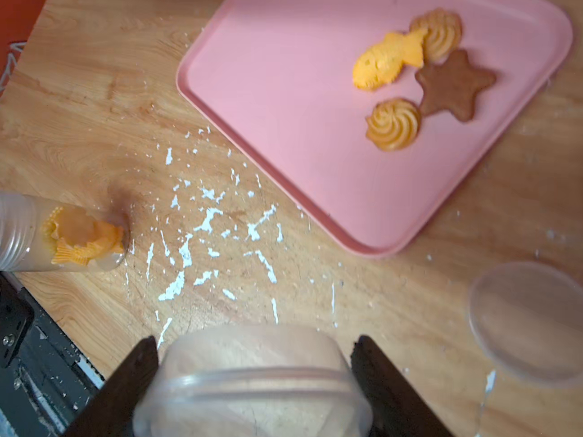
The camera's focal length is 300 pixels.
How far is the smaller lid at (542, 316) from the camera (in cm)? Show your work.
Real size: about 6.5 cm
Edge pixels: (510, 371), (567, 275)
Apparent size = sqrt((567 - 510)^2 + (371 - 275)^2) = 112 px
Distance from the camera = focal length * real size / apparent size = 300 * 6.5 / 112 = 17.4 cm
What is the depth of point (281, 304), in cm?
25.7
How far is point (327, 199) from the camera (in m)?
0.259
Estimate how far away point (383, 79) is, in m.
0.251
